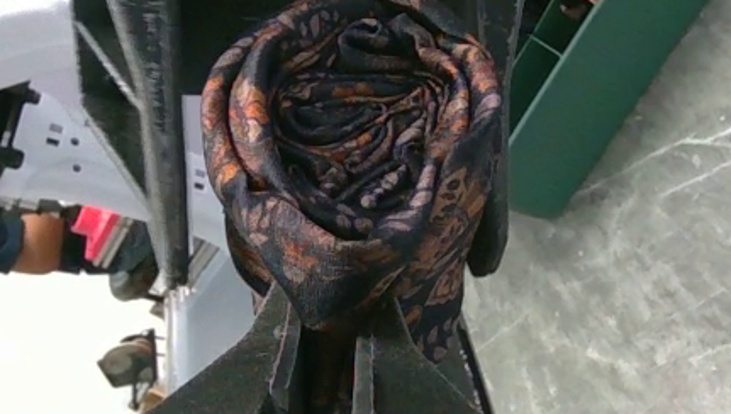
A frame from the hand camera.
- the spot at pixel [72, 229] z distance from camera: 157.6 cm
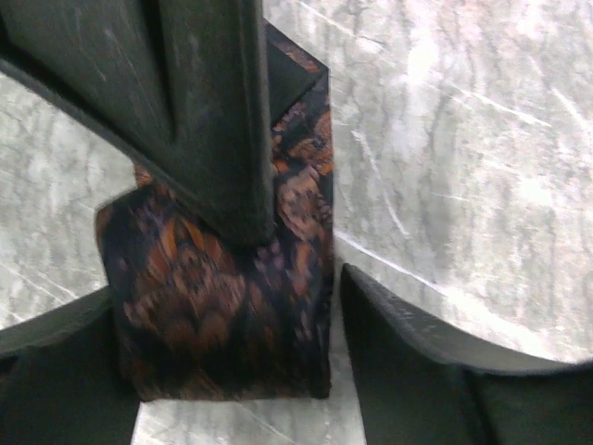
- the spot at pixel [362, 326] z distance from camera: 11.4 cm
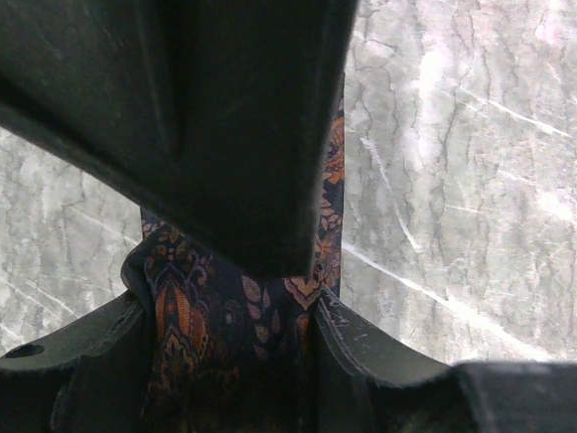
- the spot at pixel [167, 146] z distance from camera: 6.3 cm
